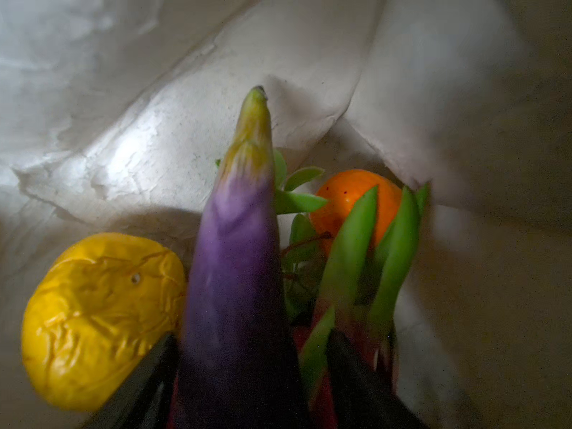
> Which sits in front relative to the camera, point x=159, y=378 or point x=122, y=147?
Point x=159, y=378.
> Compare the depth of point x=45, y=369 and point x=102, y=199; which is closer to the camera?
Point x=45, y=369.
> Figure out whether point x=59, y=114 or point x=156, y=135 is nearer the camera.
Point x=59, y=114.
